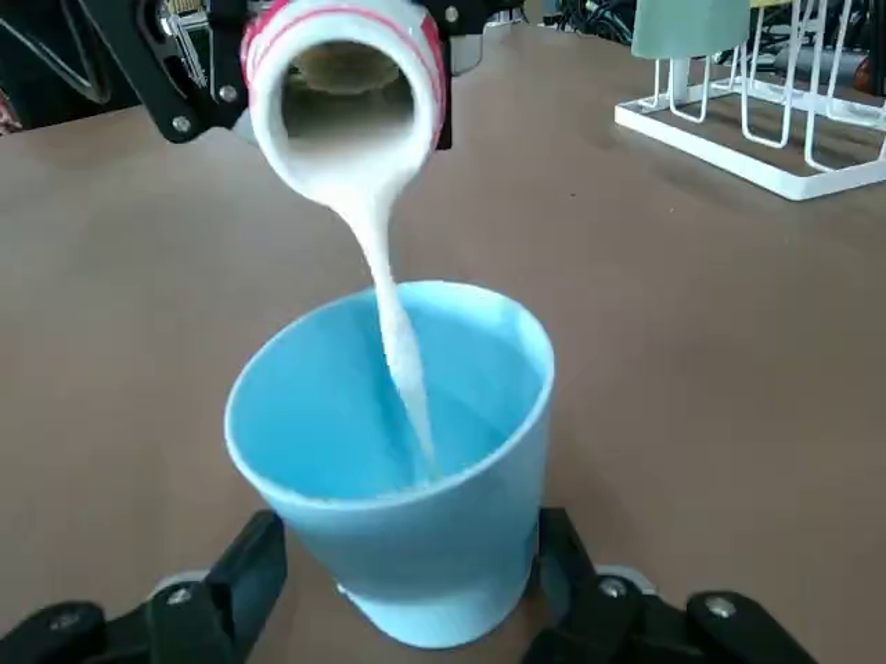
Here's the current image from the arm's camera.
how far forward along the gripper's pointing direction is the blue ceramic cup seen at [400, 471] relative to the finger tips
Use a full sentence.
The remaining forward travel before the fingers are even with the blue ceramic cup seen at [400, 471] is 2.3 centimeters.
